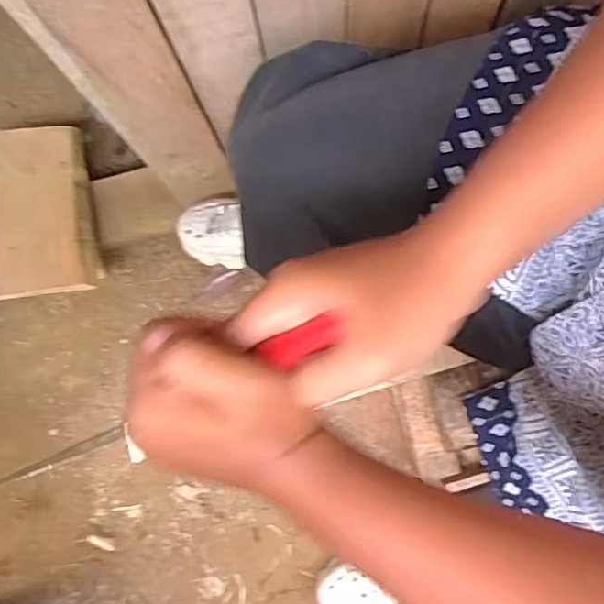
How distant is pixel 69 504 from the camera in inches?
45.85

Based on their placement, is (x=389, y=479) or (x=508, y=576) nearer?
(x=508, y=576)

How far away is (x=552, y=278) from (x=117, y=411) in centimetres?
97.2

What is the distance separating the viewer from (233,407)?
289 millimetres

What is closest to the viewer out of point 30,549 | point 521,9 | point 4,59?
point 521,9

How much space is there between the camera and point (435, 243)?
0.280m

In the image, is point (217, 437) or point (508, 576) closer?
point (508, 576)

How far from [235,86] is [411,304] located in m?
0.538

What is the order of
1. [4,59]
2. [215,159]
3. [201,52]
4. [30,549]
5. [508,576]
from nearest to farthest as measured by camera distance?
[508,576] < [201,52] < [215,159] < [30,549] < [4,59]

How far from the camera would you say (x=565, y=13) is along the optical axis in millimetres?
404

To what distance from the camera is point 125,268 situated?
1241mm

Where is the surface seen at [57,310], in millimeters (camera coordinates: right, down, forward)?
(-475, 16, 1229)

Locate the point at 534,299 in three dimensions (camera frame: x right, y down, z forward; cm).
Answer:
(15.0, -0.2, 40.0)

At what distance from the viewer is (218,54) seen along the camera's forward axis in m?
0.654

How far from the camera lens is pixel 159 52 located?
2.033 ft

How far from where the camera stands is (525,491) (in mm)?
471

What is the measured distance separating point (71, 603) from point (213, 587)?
0.831 ft

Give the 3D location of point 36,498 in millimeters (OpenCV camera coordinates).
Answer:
(-482, 357, 1149)

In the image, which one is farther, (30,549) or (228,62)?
(30,549)

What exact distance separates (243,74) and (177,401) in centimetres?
51.8

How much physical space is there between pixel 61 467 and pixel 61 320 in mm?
278

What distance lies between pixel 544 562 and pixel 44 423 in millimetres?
1094

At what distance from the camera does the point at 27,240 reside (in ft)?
3.616
